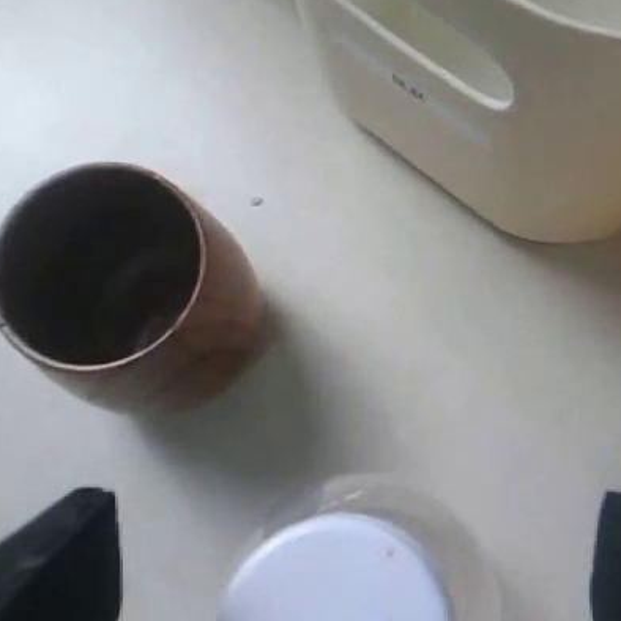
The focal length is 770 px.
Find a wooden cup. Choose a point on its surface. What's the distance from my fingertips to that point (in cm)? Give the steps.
Where the fingertips would meet: at (361, 542), depth ≈ 12.0 cm
Wooden cup: at (120, 287), depth ≈ 28.1 cm
Forward = object depth - fingertip depth = 28.1 - 12.0 = 16.1 cm
Right of the fingertips ≈ -8.8 cm
Down from the fingertips ≈ -5.0 cm
Straight-line distance = √(forward² + right² + down²) = √(16.1² + (-8.8)² + (-5.0)²) = 19.0 cm
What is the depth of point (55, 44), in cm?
33.9
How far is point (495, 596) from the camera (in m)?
0.263
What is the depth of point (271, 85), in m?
0.323
